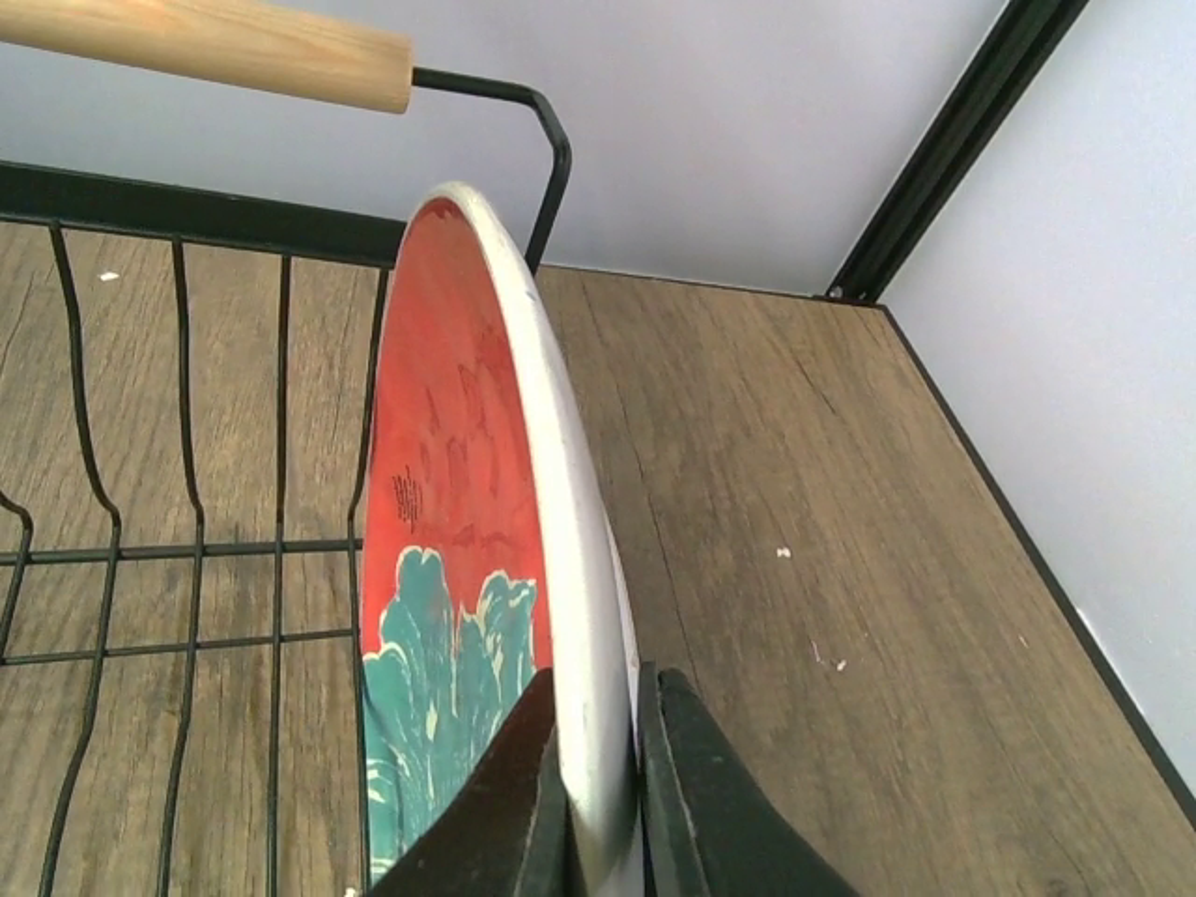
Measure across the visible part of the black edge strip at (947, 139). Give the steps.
Actual size ≈ 3.7 cm
Opposite edges: (931, 128), (974, 158)
Size in the image = sqrt((974 - 931)^2 + (158 - 128)^2) = 52 px
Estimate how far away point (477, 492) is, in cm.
19.1
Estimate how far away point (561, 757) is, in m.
0.07
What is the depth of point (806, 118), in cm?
49.6
